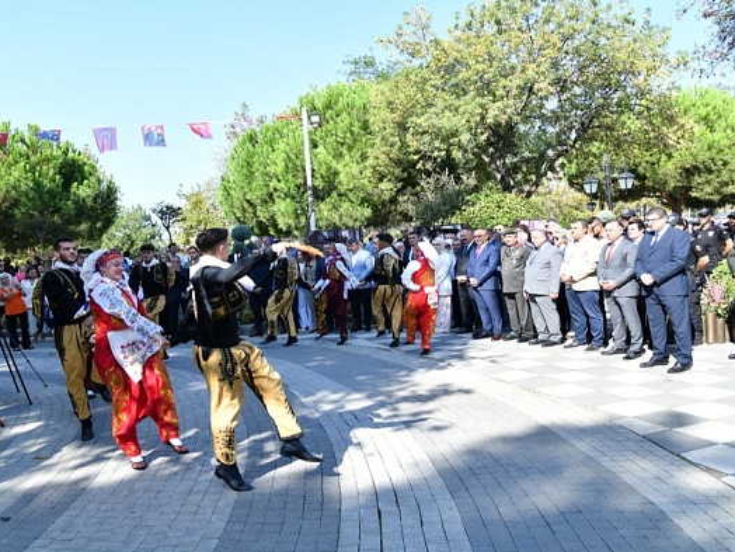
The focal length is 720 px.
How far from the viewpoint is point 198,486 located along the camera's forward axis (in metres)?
5.12

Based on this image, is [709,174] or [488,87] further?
[709,174]

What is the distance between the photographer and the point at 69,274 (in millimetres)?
7035

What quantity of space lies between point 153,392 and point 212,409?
1.09 metres

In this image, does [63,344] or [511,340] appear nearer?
[63,344]

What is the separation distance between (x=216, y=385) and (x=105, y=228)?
36390 mm

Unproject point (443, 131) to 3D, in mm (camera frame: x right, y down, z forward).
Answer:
(2862, -5427, 27073)

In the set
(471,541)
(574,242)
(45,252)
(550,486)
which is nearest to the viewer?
(471,541)

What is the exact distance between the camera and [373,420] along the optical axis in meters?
6.83

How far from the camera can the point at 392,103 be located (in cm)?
3070

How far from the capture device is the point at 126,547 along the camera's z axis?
4.05m

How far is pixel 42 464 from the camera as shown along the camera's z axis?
19.1ft

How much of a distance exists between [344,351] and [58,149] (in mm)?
30528

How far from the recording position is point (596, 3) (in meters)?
26.2

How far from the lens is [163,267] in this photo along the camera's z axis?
40.4 feet

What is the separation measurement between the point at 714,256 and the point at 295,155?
31.0 m

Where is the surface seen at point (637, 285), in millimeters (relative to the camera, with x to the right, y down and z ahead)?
(3458, 125, 9328)

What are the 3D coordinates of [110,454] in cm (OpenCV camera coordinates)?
(-220, 152, 606)

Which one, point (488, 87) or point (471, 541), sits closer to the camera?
point (471, 541)

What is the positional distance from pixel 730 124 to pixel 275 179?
84.7 ft

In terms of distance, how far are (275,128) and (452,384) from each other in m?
36.7

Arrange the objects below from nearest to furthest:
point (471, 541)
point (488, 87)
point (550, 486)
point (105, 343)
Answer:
point (471, 541) → point (550, 486) → point (105, 343) → point (488, 87)

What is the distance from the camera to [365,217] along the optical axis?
124 feet
